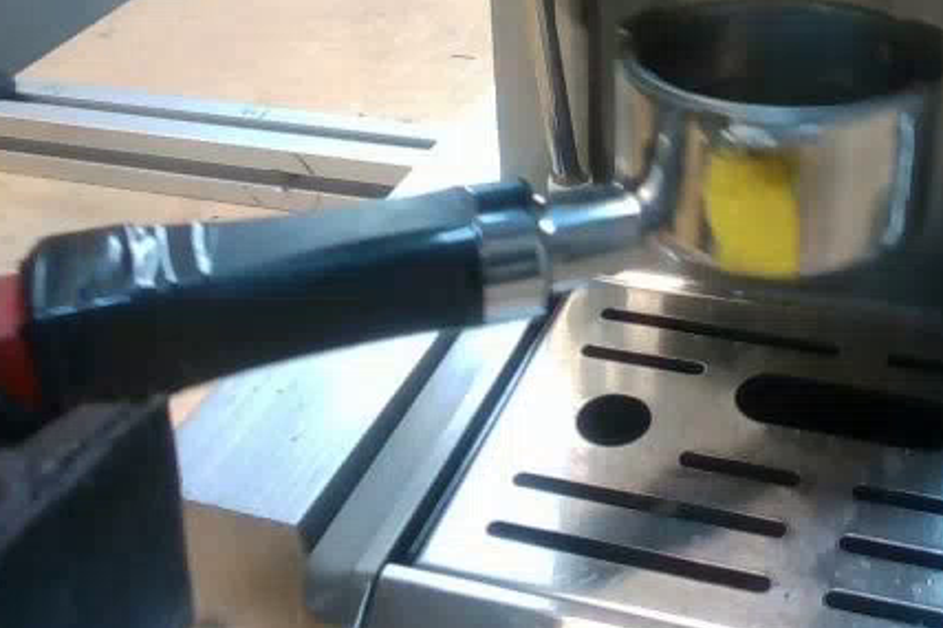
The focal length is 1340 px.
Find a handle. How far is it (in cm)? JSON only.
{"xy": [144, 311], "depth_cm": 21.4}
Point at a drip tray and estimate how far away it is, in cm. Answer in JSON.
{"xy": [717, 472], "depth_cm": 31.8}
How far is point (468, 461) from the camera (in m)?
0.328
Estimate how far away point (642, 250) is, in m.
0.252
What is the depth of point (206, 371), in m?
0.223
